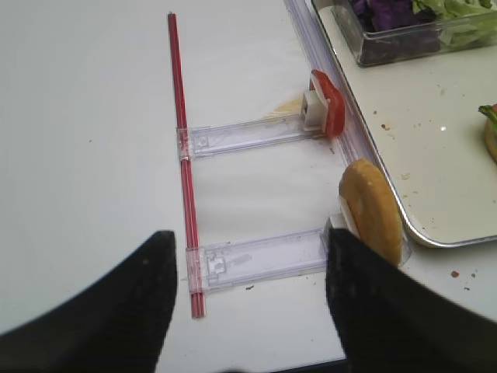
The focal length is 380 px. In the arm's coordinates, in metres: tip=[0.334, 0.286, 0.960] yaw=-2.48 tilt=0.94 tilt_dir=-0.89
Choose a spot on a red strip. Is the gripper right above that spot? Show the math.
Red strip: pixel (187, 178)
Where the gripper would land: (254, 349)
Offset right in the picture: about -0.066 m
Offset up in the picture: about 0.156 m
Picture right, in the arm's axes = (cos(yaw), sin(yaw)) = (cos(-2.48), sin(-2.48)) = (-0.789, -0.614)
Picture up, in the arm's axes = (-sin(yaw), cos(yaw)) = (0.614, -0.789)
Move = offset right * picture right + offset up * picture up = -0.066 * (-0.789, -0.614) + 0.156 * (0.614, -0.789) = (0.148, -0.083) m
New position = tip + move = (0.334, 0.286) + (0.148, -0.083) = (0.482, 0.203) m
Length of the move = sqrt(0.148^2 + (-0.083)^2) = 0.170 m
Lined up (within 0.02 m)? 0.170 >= 0.02, so no
